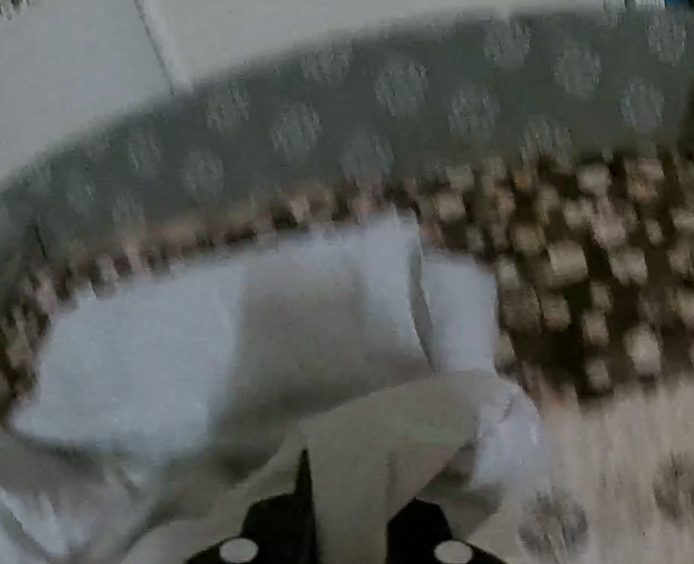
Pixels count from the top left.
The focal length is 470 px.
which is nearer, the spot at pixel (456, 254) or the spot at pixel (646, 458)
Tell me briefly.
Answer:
The nearer one is the spot at pixel (646, 458).
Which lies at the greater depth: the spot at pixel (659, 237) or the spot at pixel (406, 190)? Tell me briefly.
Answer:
The farther one is the spot at pixel (406, 190).
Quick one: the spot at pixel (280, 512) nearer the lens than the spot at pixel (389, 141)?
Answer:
Yes.
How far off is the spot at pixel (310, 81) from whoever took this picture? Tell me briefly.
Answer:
I'd estimate 697 mm.
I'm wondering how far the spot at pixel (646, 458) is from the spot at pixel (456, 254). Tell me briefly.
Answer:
It comes to 319 mm.
